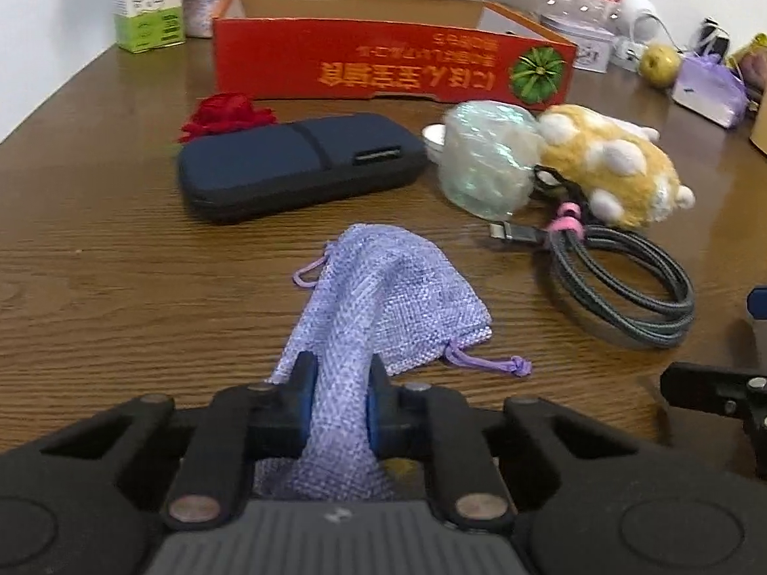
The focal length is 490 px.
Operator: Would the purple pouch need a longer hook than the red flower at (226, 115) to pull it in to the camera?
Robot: No
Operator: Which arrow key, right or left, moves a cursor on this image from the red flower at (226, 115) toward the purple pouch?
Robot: Right
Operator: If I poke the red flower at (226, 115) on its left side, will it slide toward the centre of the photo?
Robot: Yes
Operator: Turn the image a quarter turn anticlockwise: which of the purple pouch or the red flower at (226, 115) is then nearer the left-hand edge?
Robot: The red flower
